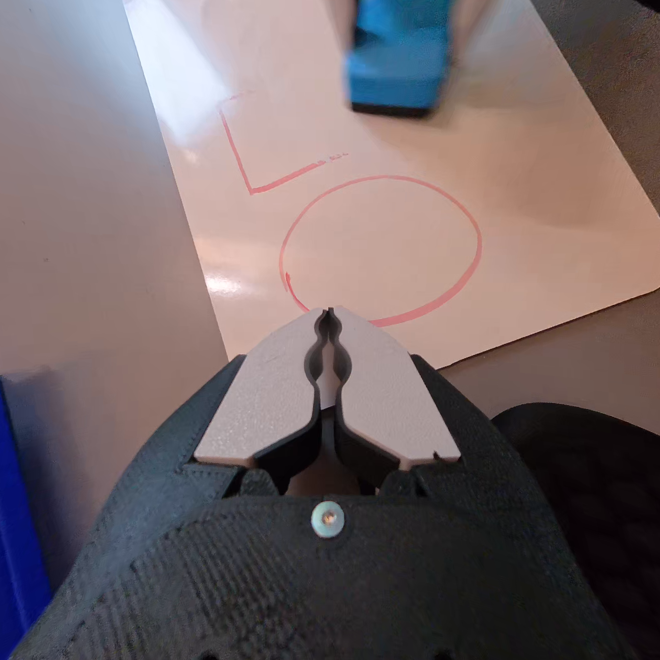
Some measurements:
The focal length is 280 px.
Question: Distance of the spot at pixel (152, 148) from the lens? I need it in centimetres.
Answer: 17.2 centimeters.

Question: Estimate depth: the spot at pixel (364, 160). I need it in centimetres.
Answer: 15.8 centimeters.

Question: I want to know how far the spot at pixel (602, 0) is from the camera. I need it in centimetres.
Answer: 15.8 centimeters.

Question: What's the camera's distance to the spot at pixel (185, 85)? I need it in centimetres.
Answer: 17.5 centimeters.

Question: What depth would a depth sensor at the camera report for the spot at pixel (169, 41)? I need it in centimetres.
Answer: 18.1 centimeters.

Question: Distance, the spot at pixel (364, 160) to the spot at pixel (152, 148)? I need it in centimetres.
Answer: 13.1 centimeters.

